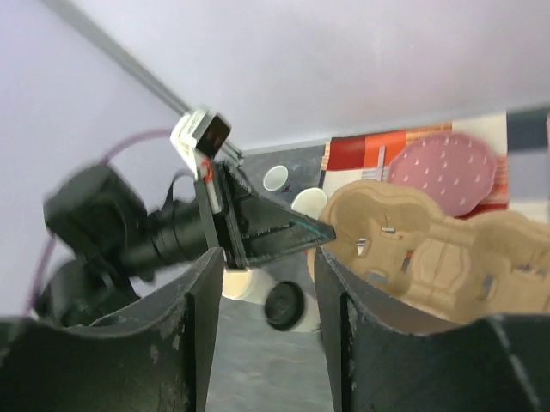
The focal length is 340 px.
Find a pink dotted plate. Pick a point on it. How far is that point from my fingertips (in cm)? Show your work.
Where the fingertips would meet: at (269, 253), depth ≈ 14.9 cm
Pink dotted plate: at (451, 166), depth ≈ 64.4 cm
Forward = object depth - fingertip depth = 64.4 - 14.9 = 49.5 cm
Right of the fingertips ≈ 34.6 cm
Down from the fingertips ≈ -9.8 cm
Straight-line distance = sqrt(forward^2 + right^2 + down^2) = sqrt(49.5^2 + 34.6^2 + (-9.8)^2) = 61.2 cm
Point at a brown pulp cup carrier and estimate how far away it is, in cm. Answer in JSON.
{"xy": [461, 270], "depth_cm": 23.0}
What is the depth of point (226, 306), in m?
0.813
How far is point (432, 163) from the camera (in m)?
0.669
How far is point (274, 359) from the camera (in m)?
0.685
